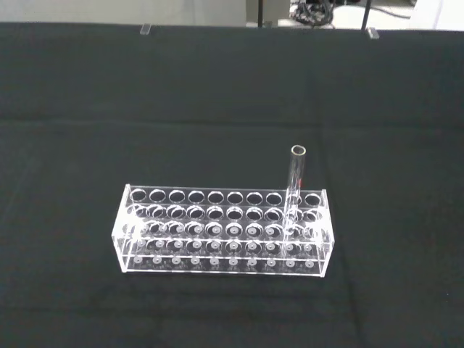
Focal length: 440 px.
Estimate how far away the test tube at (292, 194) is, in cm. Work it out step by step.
Physical span ≈ 10.8 cm
Edges: (288, 233), (299, 145)
Apparent span = √((299 − 288)² + (233 − 145)²) = 89 px
Distance = focal length × physical span / apparent span = 440 × 10.8 / 89 = 53.4 cm
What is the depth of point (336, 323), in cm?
50.8
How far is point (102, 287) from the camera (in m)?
0.535
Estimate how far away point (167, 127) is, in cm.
74.3
